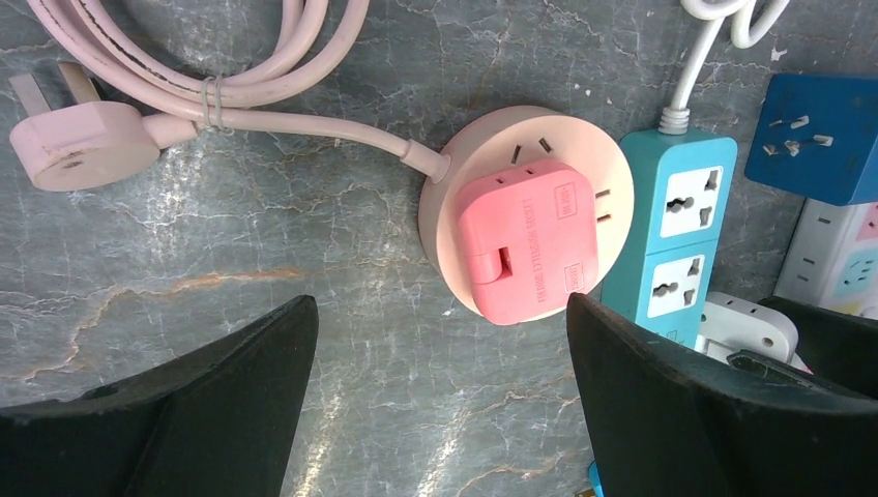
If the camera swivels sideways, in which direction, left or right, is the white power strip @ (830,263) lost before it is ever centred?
left
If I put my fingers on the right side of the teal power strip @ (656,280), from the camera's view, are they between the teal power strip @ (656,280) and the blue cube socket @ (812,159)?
yes
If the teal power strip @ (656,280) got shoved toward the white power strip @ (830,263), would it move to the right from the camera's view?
yes
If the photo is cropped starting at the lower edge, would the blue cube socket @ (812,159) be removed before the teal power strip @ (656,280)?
no
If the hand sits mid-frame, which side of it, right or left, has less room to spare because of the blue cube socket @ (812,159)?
right
